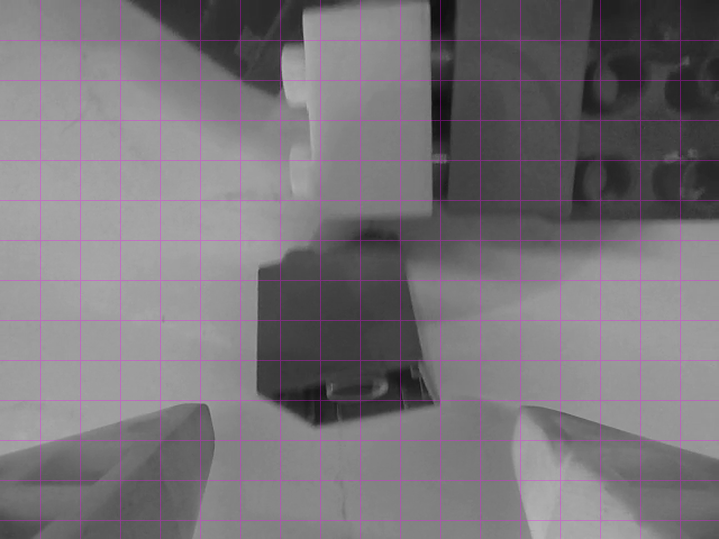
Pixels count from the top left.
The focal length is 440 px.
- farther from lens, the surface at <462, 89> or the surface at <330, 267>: the surface at <330, 267>
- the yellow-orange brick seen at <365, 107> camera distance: 2.7 inches
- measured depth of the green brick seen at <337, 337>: 3.1 inches
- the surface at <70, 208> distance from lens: 4.3 inches
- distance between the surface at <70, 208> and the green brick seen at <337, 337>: 3.1 inches
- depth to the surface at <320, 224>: 4.1 inches
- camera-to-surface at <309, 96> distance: 2.7 inches
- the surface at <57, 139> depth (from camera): 4.2 inches
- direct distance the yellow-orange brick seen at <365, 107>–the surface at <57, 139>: 3.3 inches
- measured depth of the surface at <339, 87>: 2.6 inches
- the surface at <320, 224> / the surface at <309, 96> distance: 1.6 inches
